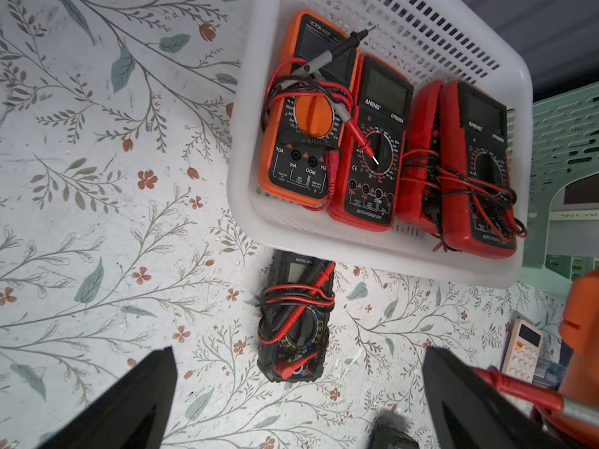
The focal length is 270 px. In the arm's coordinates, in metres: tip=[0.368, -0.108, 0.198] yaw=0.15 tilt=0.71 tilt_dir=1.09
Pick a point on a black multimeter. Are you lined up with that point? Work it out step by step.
Black multimeter: pixel (294, 316)
Spot straight below the gripper: (210, 283)
Offset right in the image ≈ 0.072 m
Offset up in the image ≈ -0.027 m
Image right, in the arm's axes = (cos(yaw), sin(yaw)) = (cos(0.15), sin(0.15)) = (0.989, 0.149)
Image up, in the arm's axes = (-sin(yaw), cos(yaw)) = (-0.149, 0.989)
Move = offset right × image right + offset up × image up = 0.072 × (0.989, 0.149) + (-0.027) × (-0.149, 0.989) = (0.075, -0.016) m
Target = tip + move = (0.368, -0.108) + (0.075, -0.016) = (0.443, -0.124) m
Distance to move = √(0.075² + (-0.016)²) = 0.077 m
Lined up (within 0.02 m)? 0.077 ≥ 0.02, so no
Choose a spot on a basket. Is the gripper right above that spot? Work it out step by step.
Basket: pixel (368, 257)
Spot straight below the gripper: (210, 283)
Offset right in the image ≈ 0.104 m
Offset up in the image ≈ 0.027 m
Image right, in the arm's axes = (cos(yaw), sin(yaw)) = (cos(0.15), sin(0.15)) = (0.989, 0.149)
Image up, in the arm's axes = (-sin(yaw), cos(yaw)) = (-0.149, 0.989)
Move = offset right × image right + offset up × image up = 0.104 × (0.989, 0.149) + 0.027 × (-0.149, 0.989) = (0.099, 0.042) m
Target = tip + move = (0.368, -0.108) + (0.099, 0.042) = (0.467, -0.066) m
Distance to move = √(0.099² + 0.042²) = 0.108 m
Lined up (within 0.02 m)? 0.108 ≥ 0.02, so no
